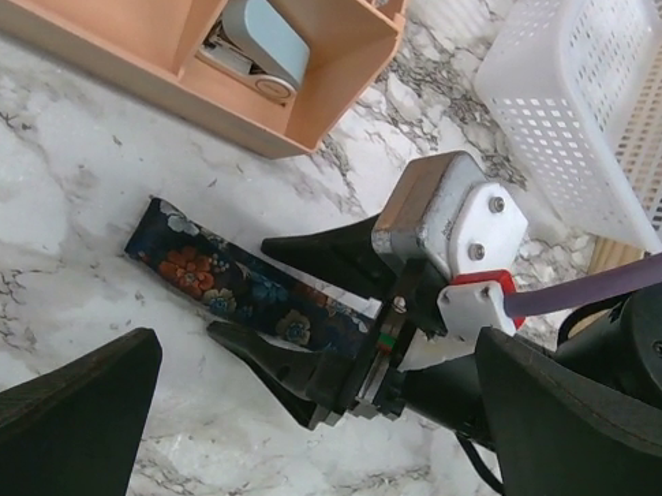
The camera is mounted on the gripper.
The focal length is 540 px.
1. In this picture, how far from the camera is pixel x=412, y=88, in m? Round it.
0.40 meters
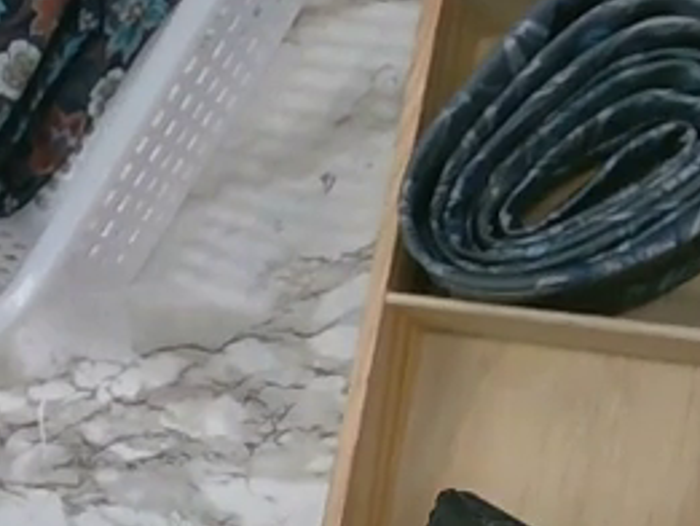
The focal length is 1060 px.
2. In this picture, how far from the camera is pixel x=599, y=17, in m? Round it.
0.33 meters
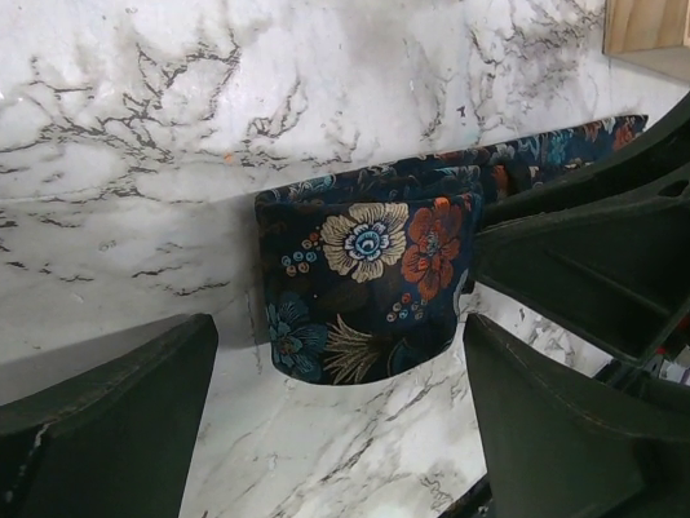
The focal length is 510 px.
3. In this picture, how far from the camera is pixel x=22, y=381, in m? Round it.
0.12 meters
